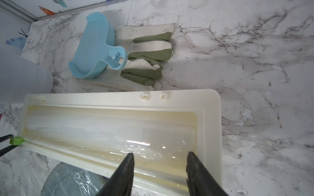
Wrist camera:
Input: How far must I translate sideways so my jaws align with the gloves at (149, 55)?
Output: My estimate is 1.8 cm to the left.
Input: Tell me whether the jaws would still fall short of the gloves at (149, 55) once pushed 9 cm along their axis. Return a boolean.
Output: true
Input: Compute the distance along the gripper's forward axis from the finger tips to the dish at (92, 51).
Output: Something like 22.1 cm.
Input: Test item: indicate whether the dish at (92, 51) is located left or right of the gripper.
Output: From what I can see, left.
